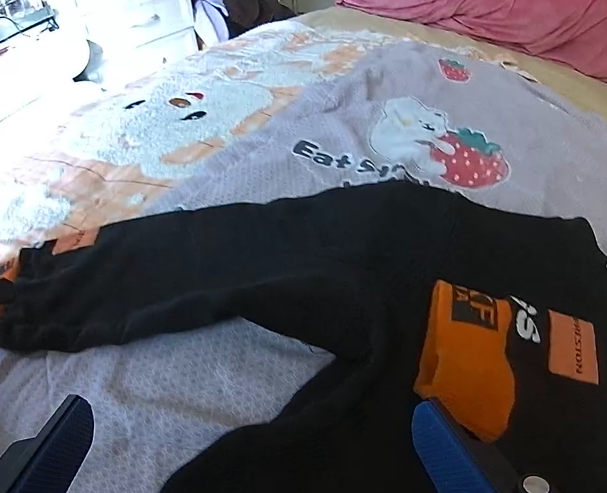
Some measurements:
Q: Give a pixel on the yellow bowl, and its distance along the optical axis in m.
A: No yellow bowl in view, so I can't say.
